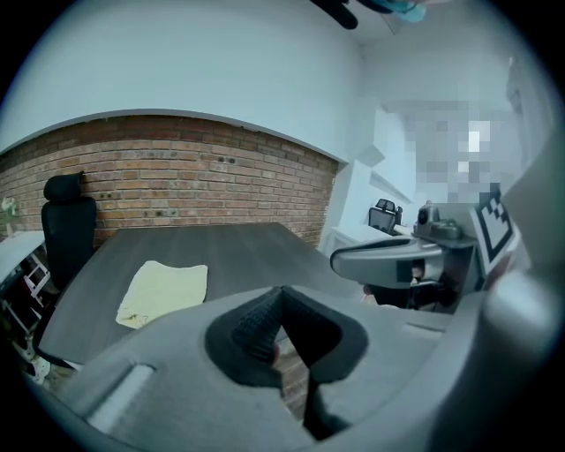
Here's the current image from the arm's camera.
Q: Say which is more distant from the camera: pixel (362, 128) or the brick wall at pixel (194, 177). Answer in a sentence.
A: Of pixel (362, 128) and the brick wall at pixel (194, 177), the camera is farther from pixel (362, 128).
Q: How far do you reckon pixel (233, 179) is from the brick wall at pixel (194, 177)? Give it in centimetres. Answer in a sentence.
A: Measured point to point, pixel (233, 179) and the brick wall at pixel (194, 177) are 25.1 cm apart.
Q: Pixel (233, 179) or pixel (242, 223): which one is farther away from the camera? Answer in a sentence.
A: Measured from the camera, the farther of pixel (233, 179) and pixel (242, 223) is pixel (242, 223).
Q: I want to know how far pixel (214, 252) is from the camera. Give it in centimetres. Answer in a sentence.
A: The distance between the lens and pixel (214, 252) is 58.7 cm.
